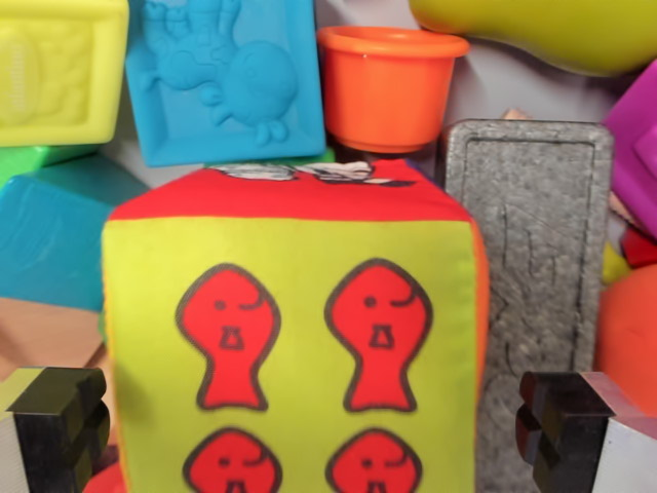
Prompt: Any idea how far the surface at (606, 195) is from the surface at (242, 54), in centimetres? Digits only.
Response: 11.8

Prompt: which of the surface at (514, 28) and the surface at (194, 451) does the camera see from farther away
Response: surface at (514, 28)

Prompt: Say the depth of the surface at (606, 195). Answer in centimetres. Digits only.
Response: 16.1

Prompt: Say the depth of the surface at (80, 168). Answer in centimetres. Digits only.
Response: 18.6

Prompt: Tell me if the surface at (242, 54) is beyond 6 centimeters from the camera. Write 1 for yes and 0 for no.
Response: 1

